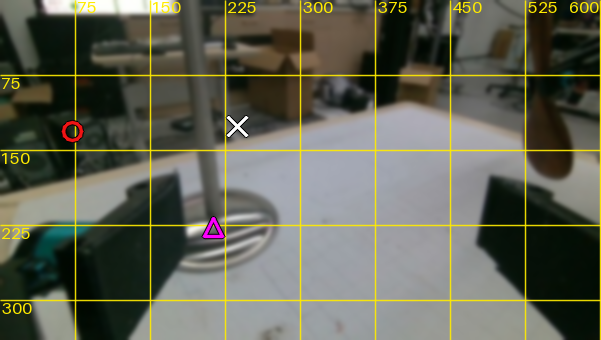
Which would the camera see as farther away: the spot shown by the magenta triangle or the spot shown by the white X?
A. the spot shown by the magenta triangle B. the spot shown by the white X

B

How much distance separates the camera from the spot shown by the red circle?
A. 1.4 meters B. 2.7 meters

A

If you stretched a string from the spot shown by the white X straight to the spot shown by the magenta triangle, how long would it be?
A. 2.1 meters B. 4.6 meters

A

